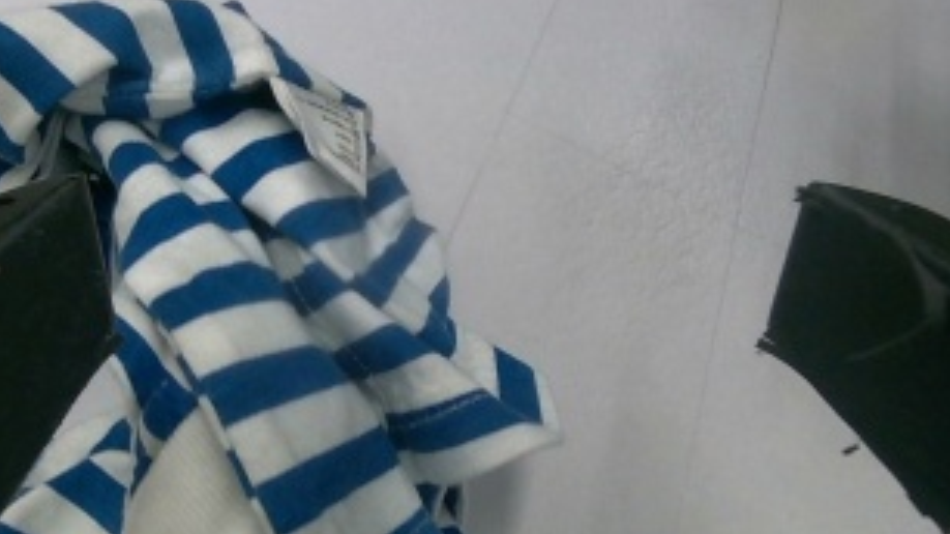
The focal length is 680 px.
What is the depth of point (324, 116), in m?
0.154
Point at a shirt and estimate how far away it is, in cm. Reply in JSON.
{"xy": [268, 299], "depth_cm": 12.5}
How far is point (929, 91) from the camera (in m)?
0.297
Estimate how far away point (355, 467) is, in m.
0.122
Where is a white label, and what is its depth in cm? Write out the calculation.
Pixel: (321, 128)
Edges: (270, 81), (368, 157)
Apparent size = √((368 − 270)² + (157 − 81)²) = 124 px
Actual size ≈ 2.9 cm
Distance = focal length × actual size / apparent size = 680 × 2.9 / 124 = 15.9 cm
